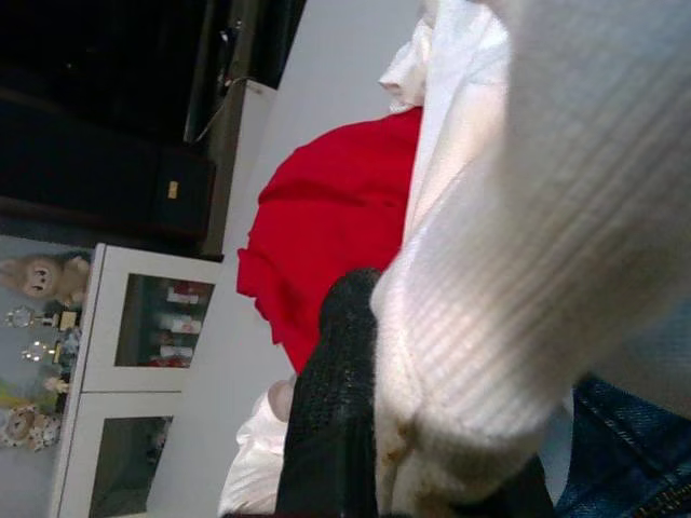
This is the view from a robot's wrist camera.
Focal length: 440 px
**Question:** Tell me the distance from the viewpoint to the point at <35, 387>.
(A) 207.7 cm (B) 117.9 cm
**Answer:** (B) 117.9 cm

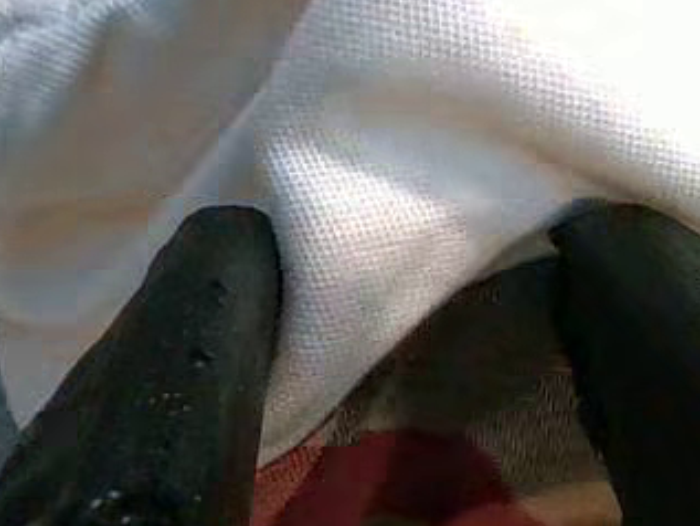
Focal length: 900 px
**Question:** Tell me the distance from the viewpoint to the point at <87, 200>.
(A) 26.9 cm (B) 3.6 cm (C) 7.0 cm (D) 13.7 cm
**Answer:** (D) 13.7 cm

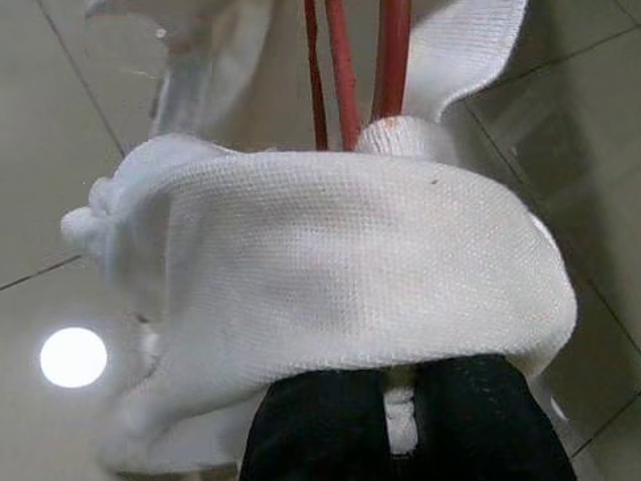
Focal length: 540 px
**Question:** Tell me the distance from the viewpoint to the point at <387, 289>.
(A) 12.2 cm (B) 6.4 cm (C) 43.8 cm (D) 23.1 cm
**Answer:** (B) 6.4 cm

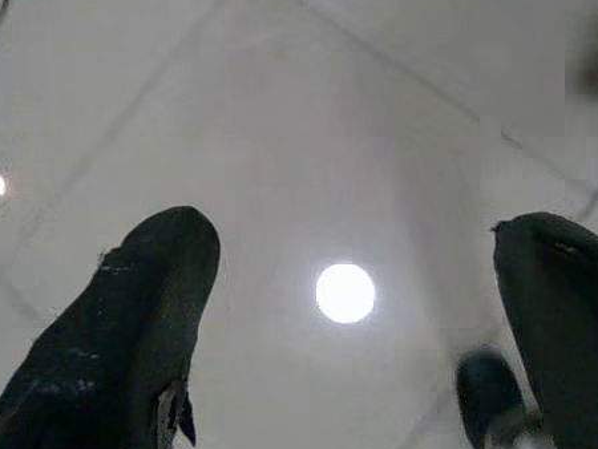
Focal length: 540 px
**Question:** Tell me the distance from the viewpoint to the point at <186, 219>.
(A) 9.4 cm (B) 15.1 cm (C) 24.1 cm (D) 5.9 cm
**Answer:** (A) 9.4 cm

